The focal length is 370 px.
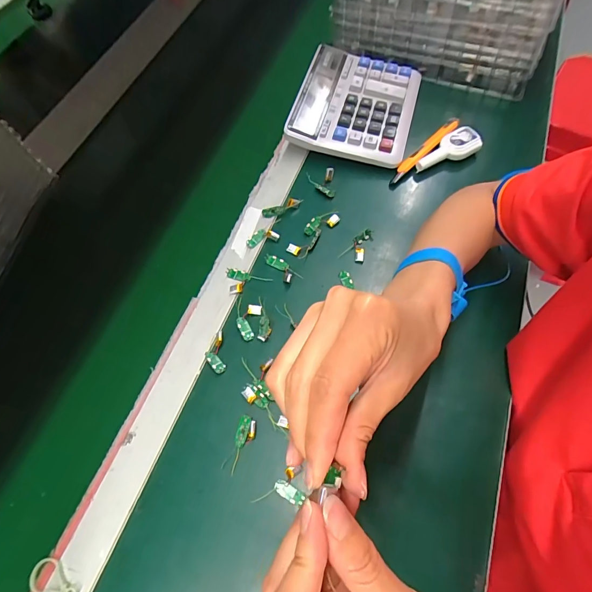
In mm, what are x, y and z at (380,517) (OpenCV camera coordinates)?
(73, 190, 306)

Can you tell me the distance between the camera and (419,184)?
47.3 centimetres

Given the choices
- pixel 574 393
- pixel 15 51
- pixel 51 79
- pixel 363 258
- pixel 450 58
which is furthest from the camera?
pixel 51 79

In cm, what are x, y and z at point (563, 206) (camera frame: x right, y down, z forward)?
(20.4, -6.8, 27.2)

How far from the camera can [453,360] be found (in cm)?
35.5

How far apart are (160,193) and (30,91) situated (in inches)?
16.16

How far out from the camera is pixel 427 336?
0.670 ft

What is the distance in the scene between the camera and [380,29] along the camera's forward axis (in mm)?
530

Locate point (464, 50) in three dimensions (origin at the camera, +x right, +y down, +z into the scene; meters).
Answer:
(0.231, -0.335, 0.502)

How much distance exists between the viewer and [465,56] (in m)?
0.508

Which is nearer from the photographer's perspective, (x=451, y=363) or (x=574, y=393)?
(x=574, y=393)

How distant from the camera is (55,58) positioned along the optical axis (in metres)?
1.092

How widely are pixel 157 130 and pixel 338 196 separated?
1.012m

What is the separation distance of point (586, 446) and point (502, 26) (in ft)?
1.650

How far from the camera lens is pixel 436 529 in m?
0.300

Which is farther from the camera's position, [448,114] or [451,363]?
[448,114]

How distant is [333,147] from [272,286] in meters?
0.204

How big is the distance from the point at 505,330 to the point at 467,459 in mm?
137

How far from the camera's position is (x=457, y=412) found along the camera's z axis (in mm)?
340

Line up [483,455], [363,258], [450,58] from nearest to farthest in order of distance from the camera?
[483,455]
[363,258]
[450,58]

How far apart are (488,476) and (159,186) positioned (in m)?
1.283

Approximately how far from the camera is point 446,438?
331 mm

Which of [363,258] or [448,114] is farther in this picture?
[448,114]
